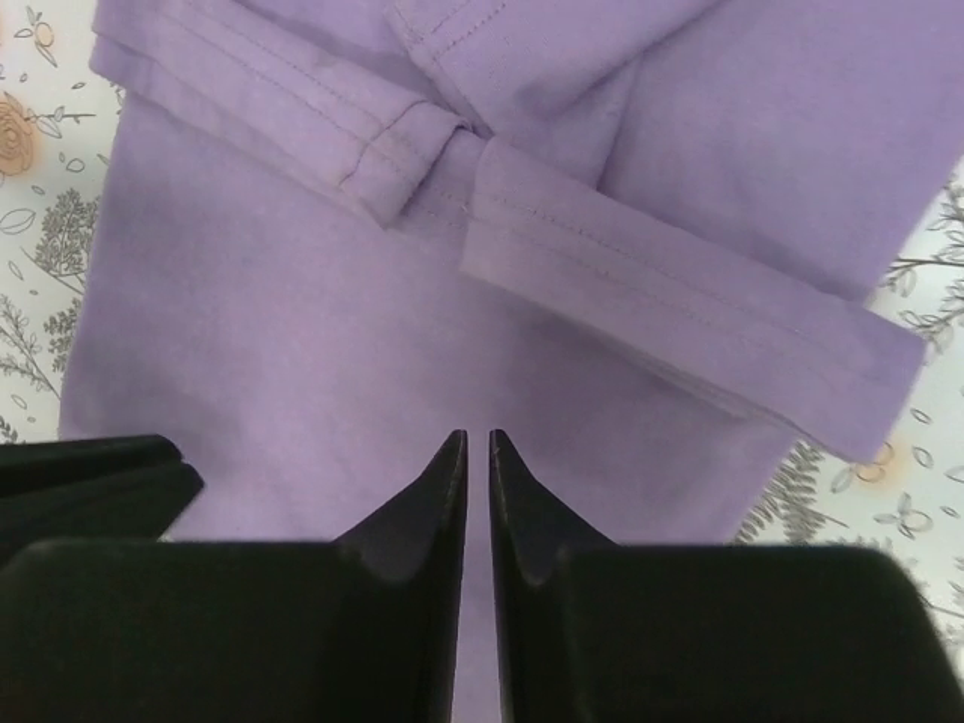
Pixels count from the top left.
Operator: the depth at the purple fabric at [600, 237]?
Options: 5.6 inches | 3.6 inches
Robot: 5.6 inches
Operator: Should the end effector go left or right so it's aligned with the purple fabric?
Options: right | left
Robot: right
